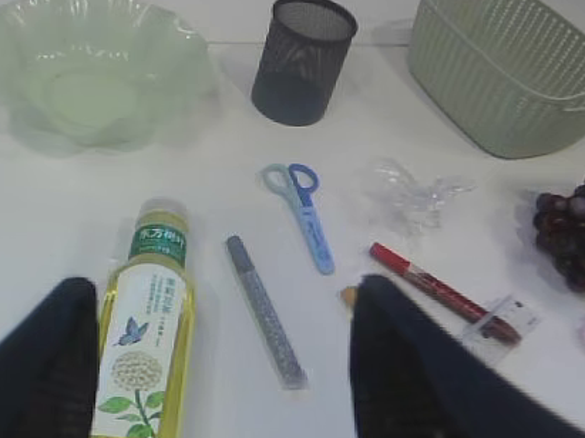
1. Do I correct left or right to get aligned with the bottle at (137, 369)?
left
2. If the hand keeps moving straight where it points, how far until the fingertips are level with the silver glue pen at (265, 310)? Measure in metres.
0.334 metres
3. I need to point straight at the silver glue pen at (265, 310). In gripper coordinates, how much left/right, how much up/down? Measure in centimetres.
right by 3.4 centimetres and down by 22.9 centimetres
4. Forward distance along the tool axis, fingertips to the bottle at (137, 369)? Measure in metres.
0.229 metres
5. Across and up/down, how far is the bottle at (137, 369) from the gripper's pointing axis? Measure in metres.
left by 0.048 metres and down by 0.196 metres
